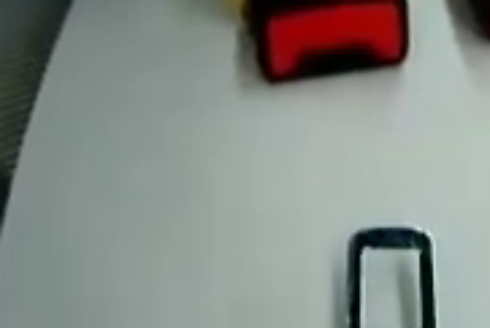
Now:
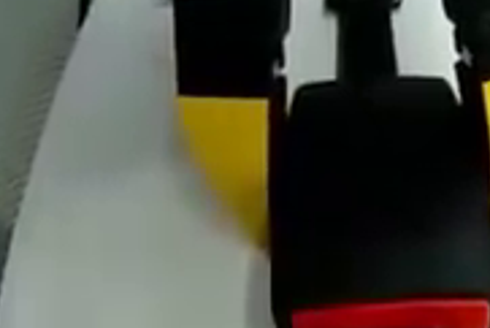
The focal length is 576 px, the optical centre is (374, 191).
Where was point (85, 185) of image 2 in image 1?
[109, 14]
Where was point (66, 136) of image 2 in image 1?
out of view
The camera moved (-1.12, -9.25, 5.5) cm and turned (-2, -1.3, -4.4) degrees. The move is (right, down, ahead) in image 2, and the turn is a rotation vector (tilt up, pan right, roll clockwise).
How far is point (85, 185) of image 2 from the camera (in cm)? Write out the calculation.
In image 1: (109, 14)
Lens distortion: too large to triangulate
Depth ~ 17.1 cm
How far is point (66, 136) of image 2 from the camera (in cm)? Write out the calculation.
In image 1: out of view, so can't triangulate
Depth ~ 18.1 cm
